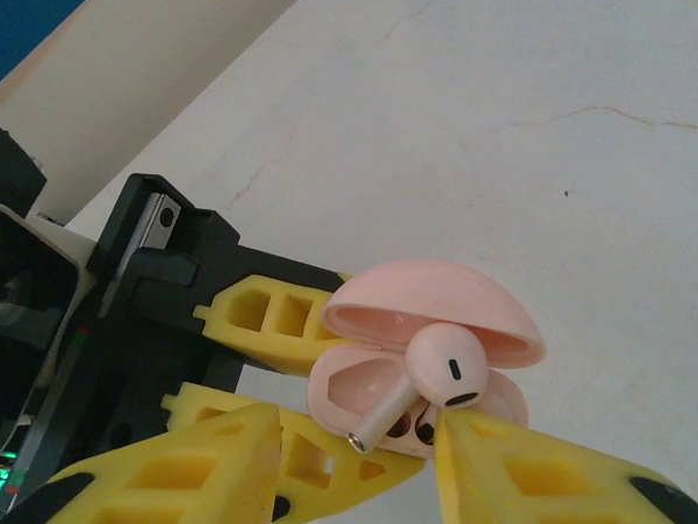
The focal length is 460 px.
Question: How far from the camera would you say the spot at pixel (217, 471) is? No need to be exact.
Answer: It's 65 mm away.

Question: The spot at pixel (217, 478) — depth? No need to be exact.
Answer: Close to 63 mm.

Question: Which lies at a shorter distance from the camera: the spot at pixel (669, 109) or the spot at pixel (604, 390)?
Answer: It looks like the spot at pixel (604, 390) is nearer.

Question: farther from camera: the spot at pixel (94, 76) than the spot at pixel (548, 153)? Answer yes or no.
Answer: yes

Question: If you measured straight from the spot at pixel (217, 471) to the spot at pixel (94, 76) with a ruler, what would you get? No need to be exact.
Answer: Straight line: 601 mm.

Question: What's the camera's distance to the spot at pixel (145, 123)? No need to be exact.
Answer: I'd estimate 597 mm.

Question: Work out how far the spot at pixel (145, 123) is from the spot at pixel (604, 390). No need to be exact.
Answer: About 596 mm, straight-line.

